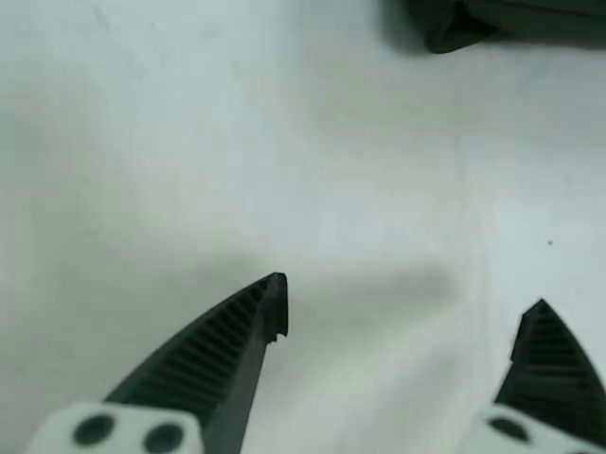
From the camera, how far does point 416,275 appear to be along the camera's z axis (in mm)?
142

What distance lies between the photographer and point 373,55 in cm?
15.1

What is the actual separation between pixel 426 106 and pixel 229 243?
83mm

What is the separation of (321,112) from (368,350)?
8.2cm

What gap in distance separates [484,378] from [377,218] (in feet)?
0.20

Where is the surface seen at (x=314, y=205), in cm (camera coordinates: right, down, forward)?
(0.1, -0.7, 14.4)

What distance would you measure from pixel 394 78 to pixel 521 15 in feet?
0.14

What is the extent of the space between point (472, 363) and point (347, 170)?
0.08m

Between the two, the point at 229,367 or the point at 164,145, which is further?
the point at 164,145

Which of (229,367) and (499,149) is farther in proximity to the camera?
(499,149)

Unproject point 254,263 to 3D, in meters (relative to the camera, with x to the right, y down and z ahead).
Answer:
(-0.019, 0.012, 0.141)

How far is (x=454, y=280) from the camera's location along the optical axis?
142mm

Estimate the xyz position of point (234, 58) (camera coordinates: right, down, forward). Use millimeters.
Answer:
(-27, -59, 149)

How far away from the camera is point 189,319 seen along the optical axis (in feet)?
0.46

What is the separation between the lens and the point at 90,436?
0.07 metres

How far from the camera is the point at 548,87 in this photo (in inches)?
6.01

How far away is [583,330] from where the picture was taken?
5.62 inches

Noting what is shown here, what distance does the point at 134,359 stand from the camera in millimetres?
137

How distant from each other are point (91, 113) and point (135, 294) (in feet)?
0.21

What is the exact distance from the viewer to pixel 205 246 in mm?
141
